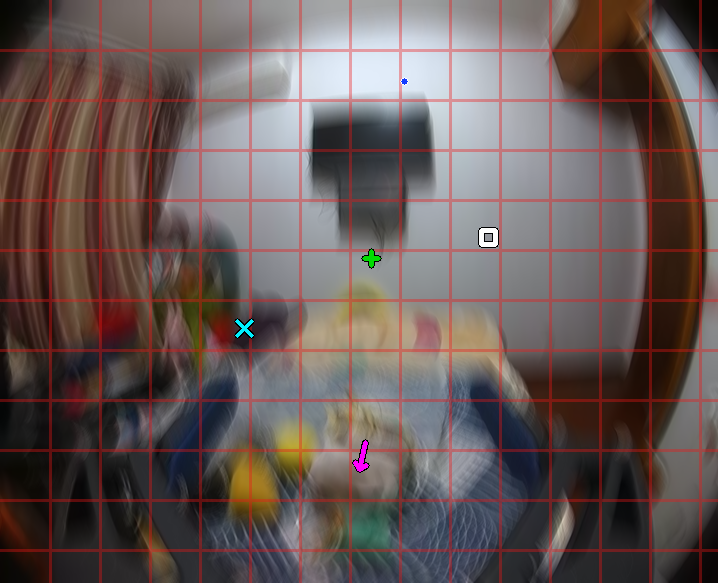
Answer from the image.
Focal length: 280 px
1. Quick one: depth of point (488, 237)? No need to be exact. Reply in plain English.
That's 5ft.
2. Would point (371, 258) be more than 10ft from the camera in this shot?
no
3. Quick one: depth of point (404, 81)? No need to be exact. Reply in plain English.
Roughly 4ft from the viewpoint.
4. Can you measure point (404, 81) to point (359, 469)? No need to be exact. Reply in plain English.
~6ft
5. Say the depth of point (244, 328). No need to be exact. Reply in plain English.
The depth is 3ft.
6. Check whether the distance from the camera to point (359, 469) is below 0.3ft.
no
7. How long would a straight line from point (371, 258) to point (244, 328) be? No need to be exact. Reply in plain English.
About 3ft, straight-line.
